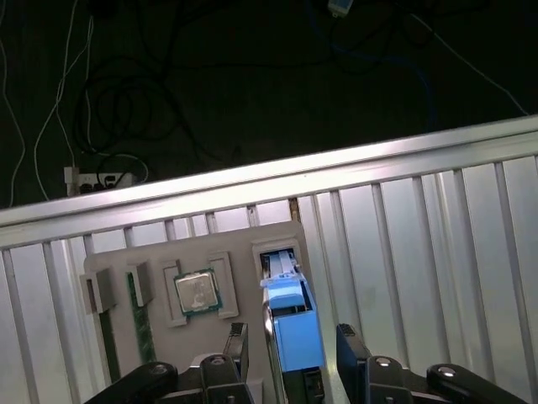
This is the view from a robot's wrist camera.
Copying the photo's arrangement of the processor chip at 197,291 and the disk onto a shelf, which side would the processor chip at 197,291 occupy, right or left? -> left
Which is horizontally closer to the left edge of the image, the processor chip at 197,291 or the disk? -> the processor chip
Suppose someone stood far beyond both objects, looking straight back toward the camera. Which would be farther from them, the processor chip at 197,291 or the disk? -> the disk
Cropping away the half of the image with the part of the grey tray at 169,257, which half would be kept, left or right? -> right
